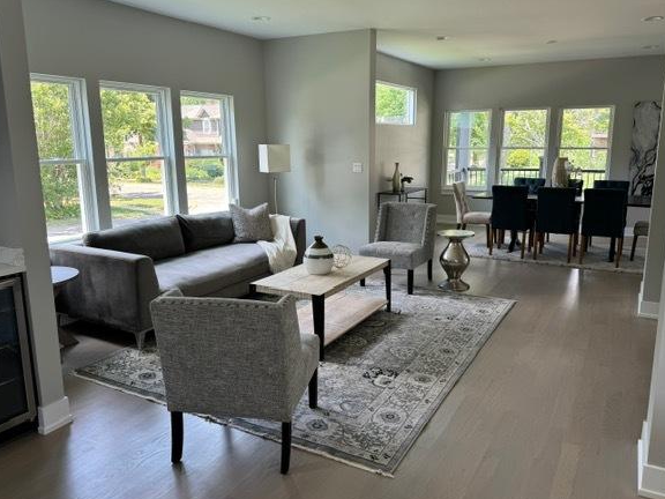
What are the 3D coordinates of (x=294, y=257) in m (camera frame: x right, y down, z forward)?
(-0.39, 0.08, 5.32)

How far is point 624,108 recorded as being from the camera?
7.70m

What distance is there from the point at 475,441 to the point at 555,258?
4.52 meters

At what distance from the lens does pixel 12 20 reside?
241 cm

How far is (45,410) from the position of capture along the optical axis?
8.88 feet

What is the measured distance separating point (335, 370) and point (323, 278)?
30.0 inches

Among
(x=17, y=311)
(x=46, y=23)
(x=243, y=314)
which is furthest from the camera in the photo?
(x=46, y=23)

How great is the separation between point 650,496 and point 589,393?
0.91 meters

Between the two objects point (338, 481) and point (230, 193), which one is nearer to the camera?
point (338, 481)

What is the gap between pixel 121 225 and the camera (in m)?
4.70

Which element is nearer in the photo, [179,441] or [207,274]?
[179,441]

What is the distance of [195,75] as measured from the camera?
5.49 m

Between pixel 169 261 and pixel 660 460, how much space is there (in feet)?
12.7

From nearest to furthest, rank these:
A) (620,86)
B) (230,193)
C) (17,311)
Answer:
(17,311), (230,193), (620,86)

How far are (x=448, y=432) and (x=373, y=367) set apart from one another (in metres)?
0.83

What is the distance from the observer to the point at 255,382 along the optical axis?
2.22m

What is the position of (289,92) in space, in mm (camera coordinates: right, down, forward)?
(-540, -1958, 6300)

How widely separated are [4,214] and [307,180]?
4098 mm

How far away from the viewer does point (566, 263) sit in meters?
6.13

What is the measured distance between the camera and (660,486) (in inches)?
83.8

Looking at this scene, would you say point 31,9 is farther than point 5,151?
Yes

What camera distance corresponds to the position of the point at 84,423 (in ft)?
9.17

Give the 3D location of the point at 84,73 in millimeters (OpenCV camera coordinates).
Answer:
(-2154, -1533, 4424)
